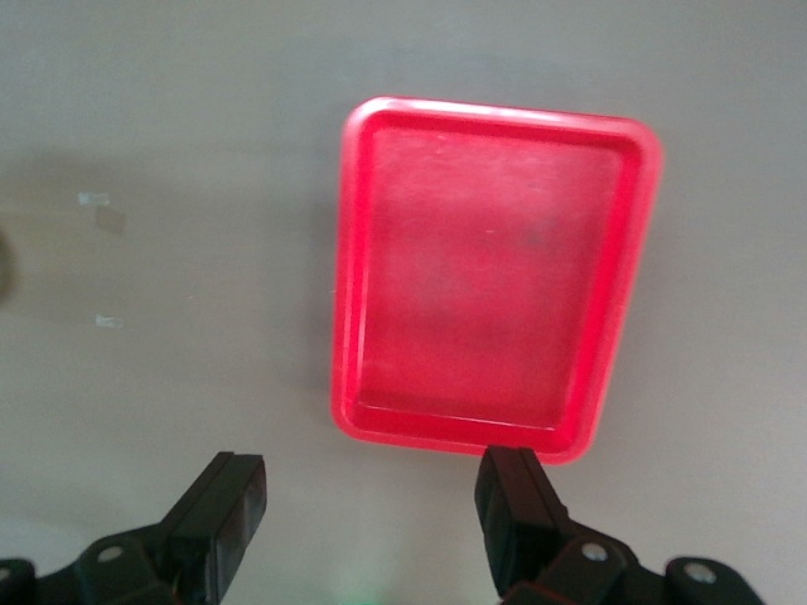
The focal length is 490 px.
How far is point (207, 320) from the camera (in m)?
0.512
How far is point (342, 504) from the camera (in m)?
0.573
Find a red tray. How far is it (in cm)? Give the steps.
Pixel: (494, 221)
Edge pixels: (474, 452), (506, 108)
Size in pixels = sqrt((506 - 474)**2 + (452 - 108)**2) = 345 px
True size ~ 33.1 cm
Distance = focal length * true size / size in pixels = 490 * 33.1 / 345 = 47.0 cm
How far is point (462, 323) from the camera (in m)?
0.485
